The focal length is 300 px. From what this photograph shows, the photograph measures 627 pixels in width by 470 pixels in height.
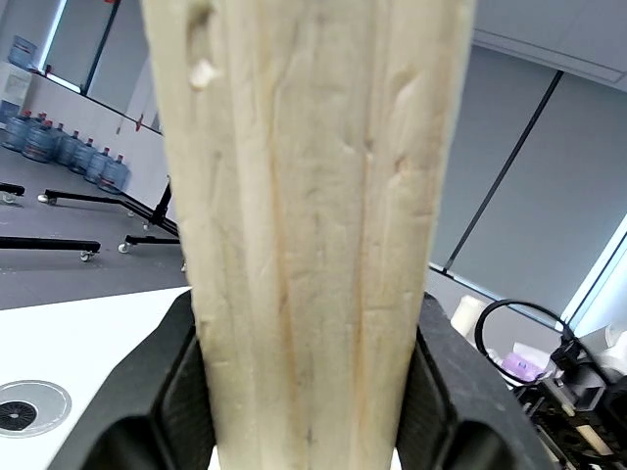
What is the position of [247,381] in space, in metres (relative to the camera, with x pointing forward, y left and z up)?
(0.061, 0.014, -0.026)

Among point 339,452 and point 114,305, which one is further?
point 114,305

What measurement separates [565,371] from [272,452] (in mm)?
246

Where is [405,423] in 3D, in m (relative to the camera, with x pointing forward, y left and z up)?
(0.065, -0.020, -0.037)

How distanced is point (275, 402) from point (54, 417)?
285 millimetres

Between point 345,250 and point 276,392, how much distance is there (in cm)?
3.3

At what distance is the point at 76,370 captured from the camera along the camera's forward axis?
0.288 meters

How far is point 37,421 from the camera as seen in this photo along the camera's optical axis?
22.8cm

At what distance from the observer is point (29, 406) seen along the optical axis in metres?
0.236

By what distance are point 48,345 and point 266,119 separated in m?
0.381

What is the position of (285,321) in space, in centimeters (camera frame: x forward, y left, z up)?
(5.6, 0.5, -1.2)

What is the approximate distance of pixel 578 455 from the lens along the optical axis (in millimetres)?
192

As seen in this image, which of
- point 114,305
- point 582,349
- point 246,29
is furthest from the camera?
point 114,305

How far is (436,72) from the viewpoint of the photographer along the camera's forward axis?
0.136 feet

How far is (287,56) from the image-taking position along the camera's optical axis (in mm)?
40

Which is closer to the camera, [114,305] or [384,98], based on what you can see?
[384,98]

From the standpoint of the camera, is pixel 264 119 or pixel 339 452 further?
pixel 339 452

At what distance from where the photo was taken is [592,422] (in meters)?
0.179

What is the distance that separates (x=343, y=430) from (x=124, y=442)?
1.63 inches

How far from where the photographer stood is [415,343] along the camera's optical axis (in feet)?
0.200

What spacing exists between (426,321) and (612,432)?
0.214m

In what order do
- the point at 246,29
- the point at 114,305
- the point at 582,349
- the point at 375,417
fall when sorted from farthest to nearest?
the point at 114,305
the point at 582,349
the point at 375,417
the point at 246,29

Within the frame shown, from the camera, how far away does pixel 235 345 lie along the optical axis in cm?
5.8
